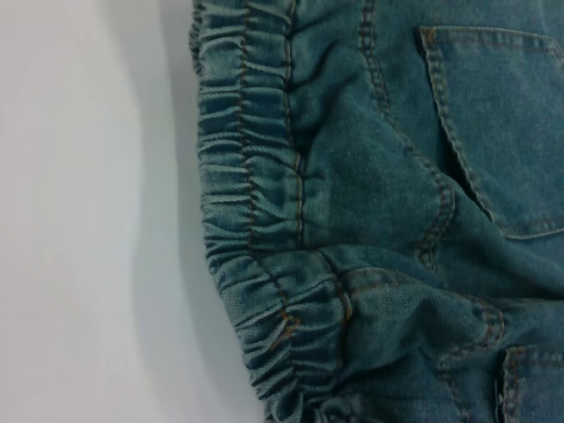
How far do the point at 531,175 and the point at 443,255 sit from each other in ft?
0.276

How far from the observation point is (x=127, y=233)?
0.195 metres

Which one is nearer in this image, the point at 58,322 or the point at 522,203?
the point at 58,322

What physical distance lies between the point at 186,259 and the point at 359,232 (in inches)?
2.77

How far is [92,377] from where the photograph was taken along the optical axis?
18.0cm

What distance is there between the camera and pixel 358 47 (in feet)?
0.829

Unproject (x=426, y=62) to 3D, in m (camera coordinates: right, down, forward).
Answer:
(0.077, -0.078, 0.277)

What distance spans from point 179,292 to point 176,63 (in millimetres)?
92

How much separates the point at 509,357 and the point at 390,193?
0.092 meters

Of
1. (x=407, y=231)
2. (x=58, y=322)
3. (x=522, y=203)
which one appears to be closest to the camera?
(x=58, y=322)

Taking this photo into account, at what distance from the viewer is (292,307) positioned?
19.8 centimetres

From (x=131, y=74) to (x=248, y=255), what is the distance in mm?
83

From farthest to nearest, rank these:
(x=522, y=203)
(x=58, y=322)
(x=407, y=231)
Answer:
(x=522, y=203) > (x=407, y=231) > (x=58, y=322)

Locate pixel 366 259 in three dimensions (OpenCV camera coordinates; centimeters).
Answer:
(3.6, 1.9, 21.8)

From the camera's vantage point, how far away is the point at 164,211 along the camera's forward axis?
0.663 ft

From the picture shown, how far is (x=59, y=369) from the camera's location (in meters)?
0.176

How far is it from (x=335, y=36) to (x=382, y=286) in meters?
0.114

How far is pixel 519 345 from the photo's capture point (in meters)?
0.240

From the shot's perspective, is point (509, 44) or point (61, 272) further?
point (509, 44)

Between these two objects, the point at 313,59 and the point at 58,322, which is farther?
the point at 313,59

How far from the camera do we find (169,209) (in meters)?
0.203

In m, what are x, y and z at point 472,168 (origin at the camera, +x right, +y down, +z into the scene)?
(0.100, -0.023, 0.276)

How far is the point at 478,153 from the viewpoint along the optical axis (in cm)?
28.1
